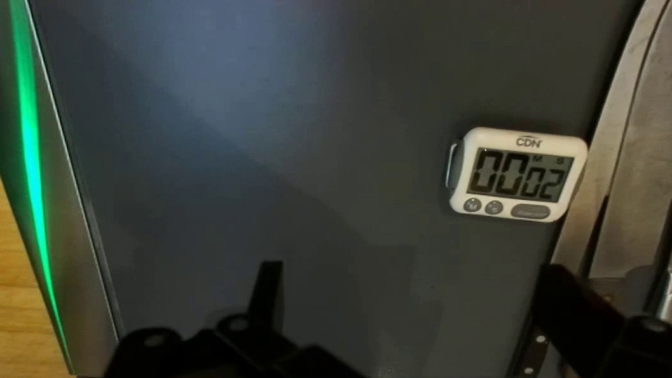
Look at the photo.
Q1. Measure the width of the white CDN digital timer located at (513, 169) from the image.
A1. 8.4 centimetres

Q2. What is the distance between the camera and the oval grey button located at (524, 210)?
A2. 32.5 centimetres

Q3. Find the distance between the white CDN digital timer located at (513, 169) and the camera.
A3. 31.2 centimetres

